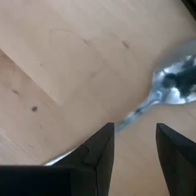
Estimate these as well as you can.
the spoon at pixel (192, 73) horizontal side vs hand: Right.
